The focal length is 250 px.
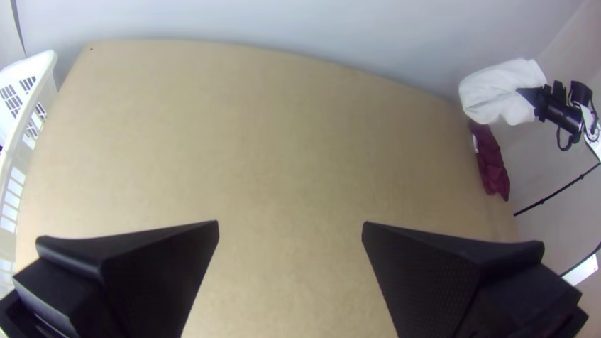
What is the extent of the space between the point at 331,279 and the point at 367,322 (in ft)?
0.292

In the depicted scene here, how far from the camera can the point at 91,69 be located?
29.4 cm

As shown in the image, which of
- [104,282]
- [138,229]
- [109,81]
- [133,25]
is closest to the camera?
[104,282]

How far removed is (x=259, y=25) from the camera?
0.513 metres

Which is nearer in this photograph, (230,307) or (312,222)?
(230,307)

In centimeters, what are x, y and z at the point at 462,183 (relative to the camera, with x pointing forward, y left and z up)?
(52.2, -41.0, -3.8)

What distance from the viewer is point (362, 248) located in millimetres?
337

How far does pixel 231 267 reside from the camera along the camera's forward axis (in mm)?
263

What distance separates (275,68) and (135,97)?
0.868ft

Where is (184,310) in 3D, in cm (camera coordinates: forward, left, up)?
(7.2, 4.2, -5.2)

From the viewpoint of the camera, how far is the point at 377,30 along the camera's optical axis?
0.559m

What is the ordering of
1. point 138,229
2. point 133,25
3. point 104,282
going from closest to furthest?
point 104,282, point 138,229, point 133,25

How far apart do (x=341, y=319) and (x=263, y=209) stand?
18.2 cm

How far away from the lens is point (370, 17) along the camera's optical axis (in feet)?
1.714

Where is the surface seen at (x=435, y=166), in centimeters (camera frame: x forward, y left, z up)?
(50.0, -30.8, 0.5)

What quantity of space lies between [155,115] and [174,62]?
125 mm

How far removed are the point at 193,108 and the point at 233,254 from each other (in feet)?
0.725

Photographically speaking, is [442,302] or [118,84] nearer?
[442,302]

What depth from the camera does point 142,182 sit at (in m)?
0.263

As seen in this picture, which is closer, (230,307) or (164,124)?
(230,307)

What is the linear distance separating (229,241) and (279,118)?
8.34 inches

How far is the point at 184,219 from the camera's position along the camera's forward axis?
267 mm

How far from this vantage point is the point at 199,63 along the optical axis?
1.264 ft
